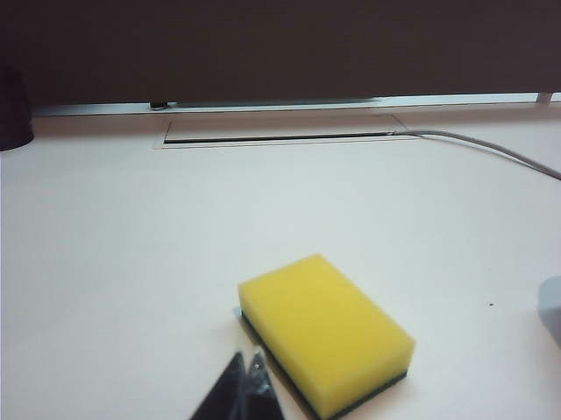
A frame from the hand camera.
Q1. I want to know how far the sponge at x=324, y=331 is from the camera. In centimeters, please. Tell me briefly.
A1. 24.9 cm.

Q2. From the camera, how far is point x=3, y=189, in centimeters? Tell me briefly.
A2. Maybe 45.9 cm.

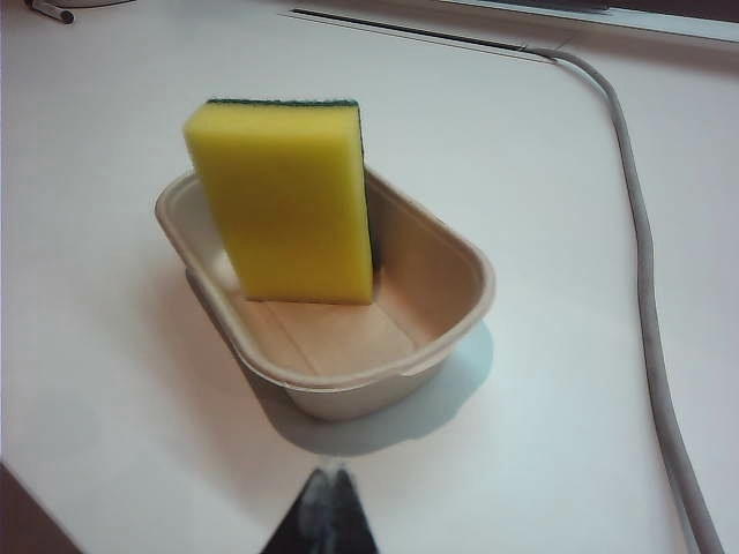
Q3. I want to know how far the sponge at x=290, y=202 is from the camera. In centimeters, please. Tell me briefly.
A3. 23.3 cm.

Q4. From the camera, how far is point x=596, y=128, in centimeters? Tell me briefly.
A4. Maybe 42.4 cm.

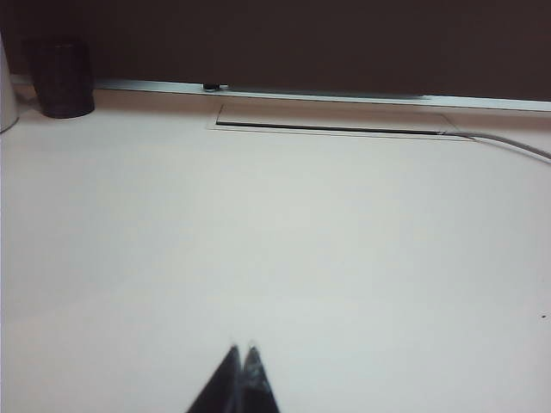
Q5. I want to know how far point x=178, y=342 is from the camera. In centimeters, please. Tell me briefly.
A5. 26.3 cm.

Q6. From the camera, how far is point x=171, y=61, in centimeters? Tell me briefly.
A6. Maybe 66.3 cm.

